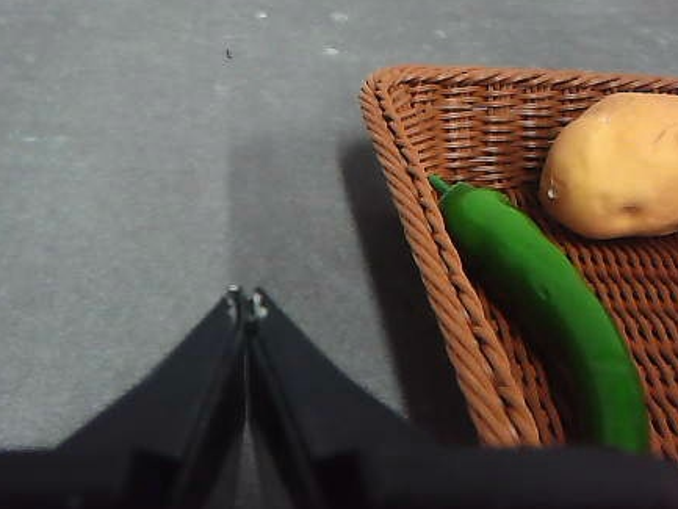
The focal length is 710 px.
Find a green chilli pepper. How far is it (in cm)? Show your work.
Pixel: (525, 270)
Edge pixels: (519, 326), (585, 282)
Span in the image = √((585 - 519)² + (326 - 282)²) = 79 px
Actual span ≈ 3.0 cm
Distance = focal length · actual span / span in the image = 710 · 3.0 / 79 = 27.0 cm
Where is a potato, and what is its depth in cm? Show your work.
Pixel: (644, 163)
Edge pixels: (637, 93), (637, 234)
Span in the image = 234 - 93 = 141 px
Actual span ≈ 6.4 cm
Distance = focal length · actual span / span in the image = 710 · 6.4 / 141 = 32.2 cm
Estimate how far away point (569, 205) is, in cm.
30.7
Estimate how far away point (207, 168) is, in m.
0.38
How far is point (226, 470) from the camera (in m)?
0.10
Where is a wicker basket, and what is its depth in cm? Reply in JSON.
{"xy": [479, 127], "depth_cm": 36.1}
